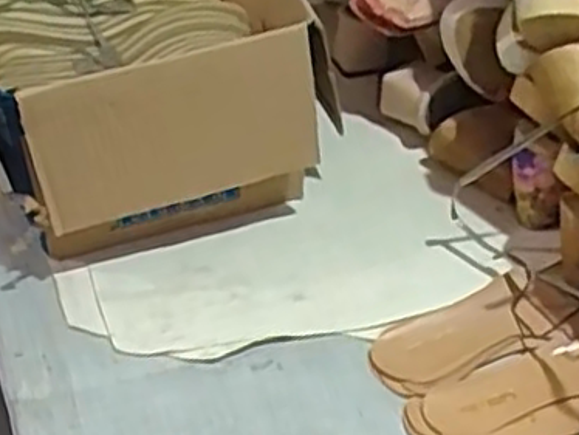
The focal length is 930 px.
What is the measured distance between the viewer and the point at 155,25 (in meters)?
0.893

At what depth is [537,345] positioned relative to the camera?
0.724 metres

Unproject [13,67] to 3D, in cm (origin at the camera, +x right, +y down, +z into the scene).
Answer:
(-25.0, -13.5, 83.7)

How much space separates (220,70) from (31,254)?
22.7cm

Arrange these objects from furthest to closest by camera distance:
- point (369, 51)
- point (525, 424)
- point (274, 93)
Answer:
point (369, 51) > point (274, 93) > point (525, 424)

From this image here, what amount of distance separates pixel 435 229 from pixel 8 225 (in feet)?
1.228

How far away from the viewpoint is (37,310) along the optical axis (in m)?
0.742

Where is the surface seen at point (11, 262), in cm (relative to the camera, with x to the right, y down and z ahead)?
(-23.8, 3.8, 77.7)

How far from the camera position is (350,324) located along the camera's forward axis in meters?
0.746

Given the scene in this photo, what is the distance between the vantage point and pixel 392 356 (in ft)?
2.370

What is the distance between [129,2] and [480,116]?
35.3 centimetres

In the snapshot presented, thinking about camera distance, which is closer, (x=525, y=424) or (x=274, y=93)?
(x=525, y=424)

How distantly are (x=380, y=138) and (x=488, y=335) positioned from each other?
9.72 inches

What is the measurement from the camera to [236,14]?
0.880m

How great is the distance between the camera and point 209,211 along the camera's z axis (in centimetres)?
81.5

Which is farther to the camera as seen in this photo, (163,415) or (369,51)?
(369,51)

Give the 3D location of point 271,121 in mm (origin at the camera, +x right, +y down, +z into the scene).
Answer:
(-15, -76, 756)

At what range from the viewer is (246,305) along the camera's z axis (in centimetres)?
75.5

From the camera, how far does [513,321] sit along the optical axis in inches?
29.20

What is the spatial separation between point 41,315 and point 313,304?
8.78 inches

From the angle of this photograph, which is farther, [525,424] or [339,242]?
[339,242]

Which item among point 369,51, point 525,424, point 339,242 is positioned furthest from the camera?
point 369,51

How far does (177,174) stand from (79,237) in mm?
116
